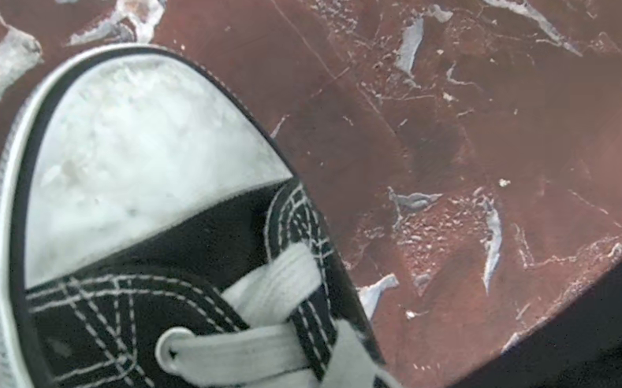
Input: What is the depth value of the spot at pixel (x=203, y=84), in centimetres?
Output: about 13.8 cm
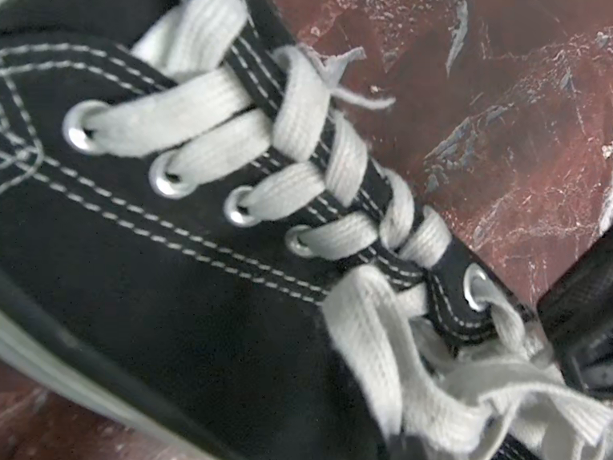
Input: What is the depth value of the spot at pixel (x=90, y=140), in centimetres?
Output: about 10.7 cm
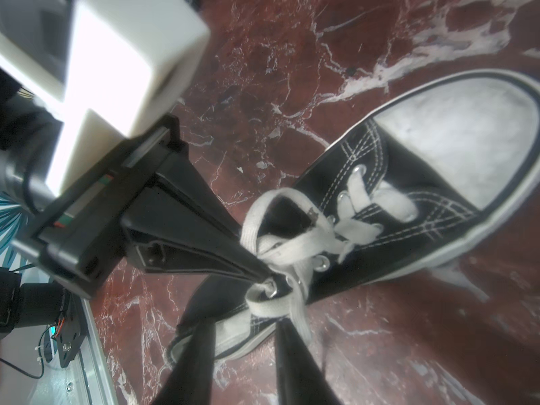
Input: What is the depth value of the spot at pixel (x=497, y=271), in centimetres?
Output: about 13.4 cm
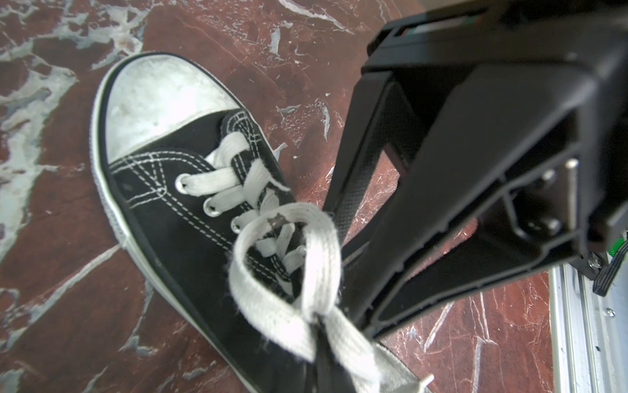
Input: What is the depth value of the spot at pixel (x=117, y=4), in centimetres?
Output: about 17.2 cm
